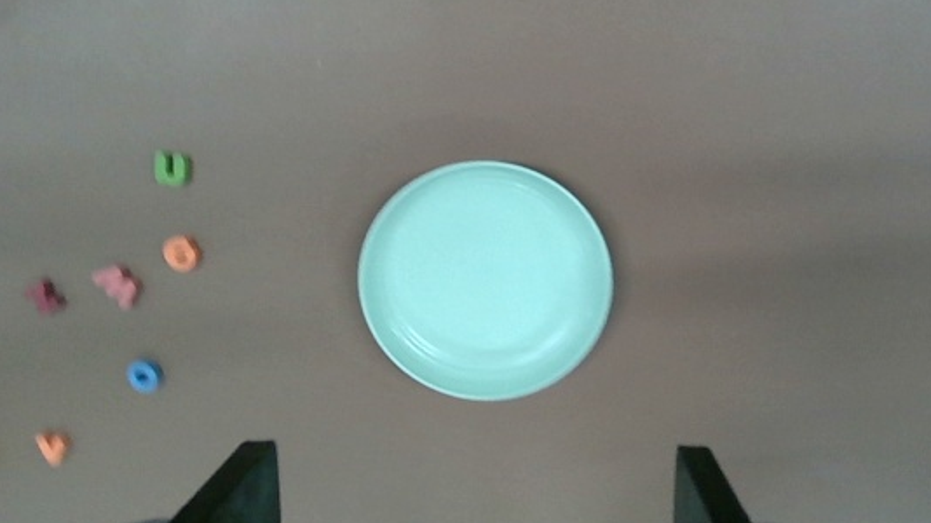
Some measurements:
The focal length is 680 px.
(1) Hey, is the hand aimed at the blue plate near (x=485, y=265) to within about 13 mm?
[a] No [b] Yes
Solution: a
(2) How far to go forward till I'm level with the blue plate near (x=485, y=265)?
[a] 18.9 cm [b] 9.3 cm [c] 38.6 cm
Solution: c
